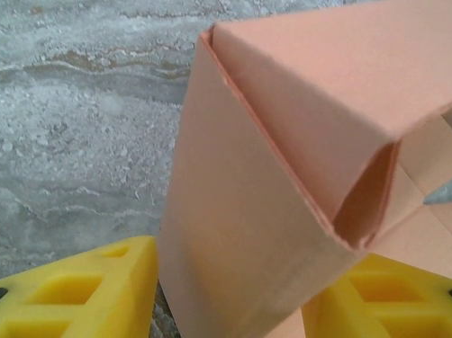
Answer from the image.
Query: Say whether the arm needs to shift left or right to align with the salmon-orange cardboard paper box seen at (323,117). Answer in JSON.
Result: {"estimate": "right"}
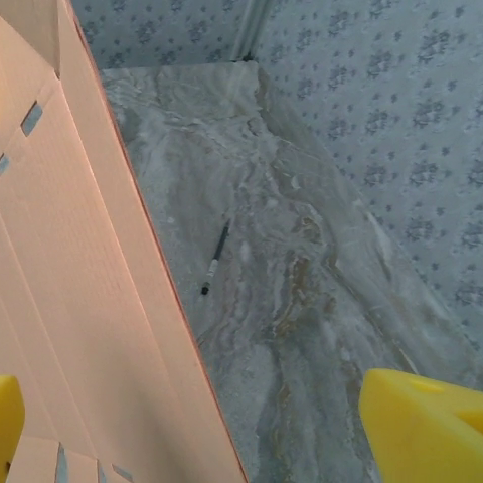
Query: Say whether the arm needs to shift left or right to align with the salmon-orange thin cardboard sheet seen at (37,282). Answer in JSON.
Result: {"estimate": "left"}
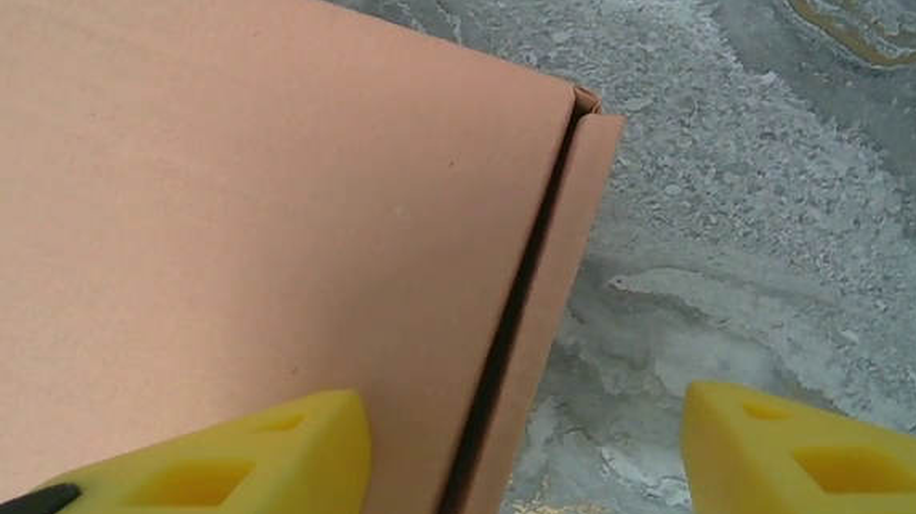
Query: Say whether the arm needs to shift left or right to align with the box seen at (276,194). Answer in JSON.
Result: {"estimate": "left"}
